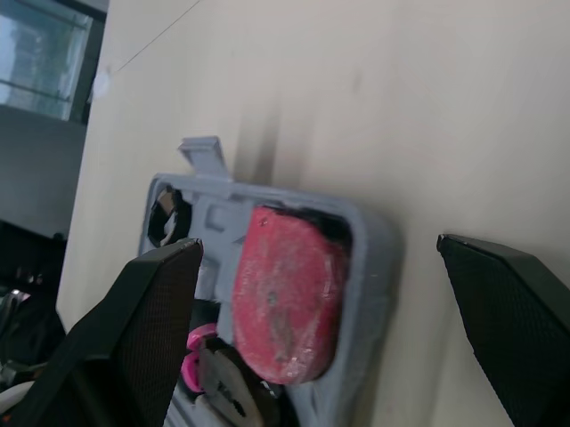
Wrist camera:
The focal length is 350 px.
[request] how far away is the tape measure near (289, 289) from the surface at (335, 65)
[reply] approx. 99 mm
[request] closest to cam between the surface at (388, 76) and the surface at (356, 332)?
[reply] the surface at (356, 332)
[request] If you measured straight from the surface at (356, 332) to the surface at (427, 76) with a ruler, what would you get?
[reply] approx. 86 mm
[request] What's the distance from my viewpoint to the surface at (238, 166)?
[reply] approx. 212 mm
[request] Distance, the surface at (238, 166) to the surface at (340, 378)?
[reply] approx. 140 mm
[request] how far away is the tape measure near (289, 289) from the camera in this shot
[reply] approx. 122 mm
